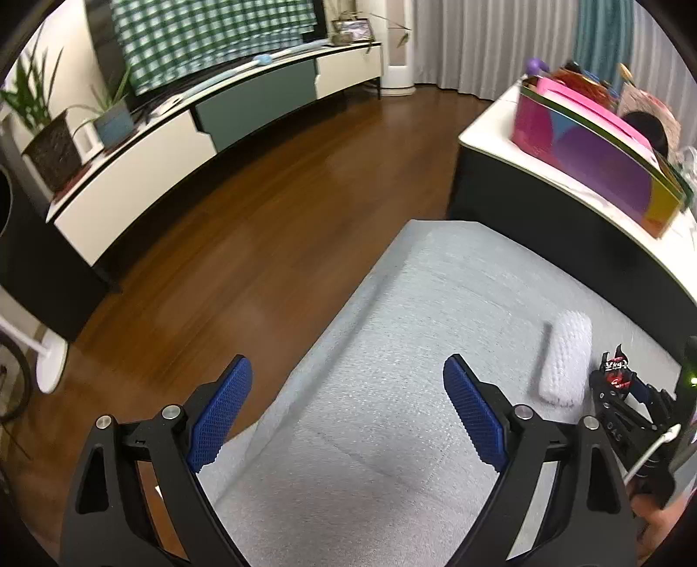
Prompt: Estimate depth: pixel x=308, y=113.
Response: Maybe 1314 millimeters.

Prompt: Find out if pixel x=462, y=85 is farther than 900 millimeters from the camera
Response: Yes.

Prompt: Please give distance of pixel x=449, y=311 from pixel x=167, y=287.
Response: ~812 millimeters

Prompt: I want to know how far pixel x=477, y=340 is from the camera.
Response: Looks like 223 millimeters.

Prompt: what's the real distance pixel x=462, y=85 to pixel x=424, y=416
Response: It's about 2177 millimeters.

